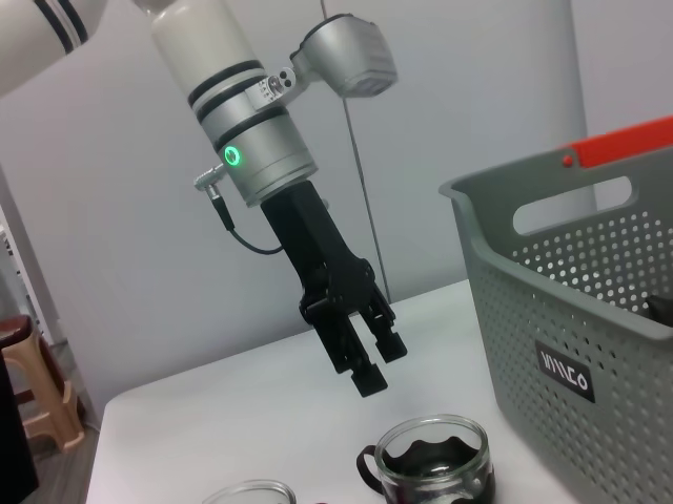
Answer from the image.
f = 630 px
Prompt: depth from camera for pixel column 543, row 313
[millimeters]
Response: 373

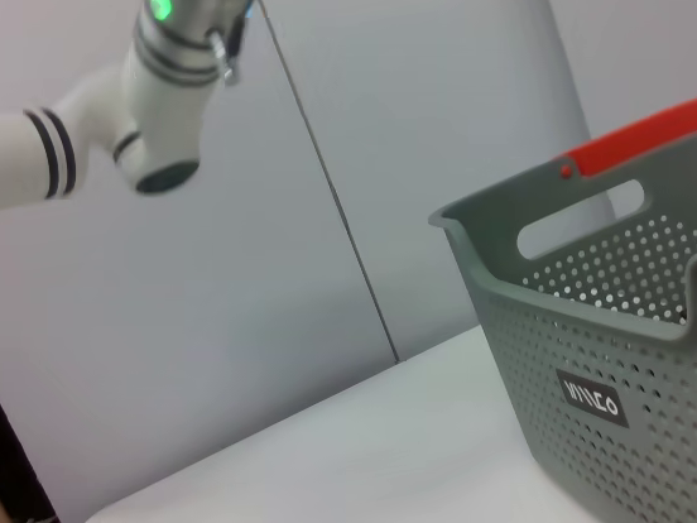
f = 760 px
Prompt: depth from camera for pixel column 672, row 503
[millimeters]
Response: 367

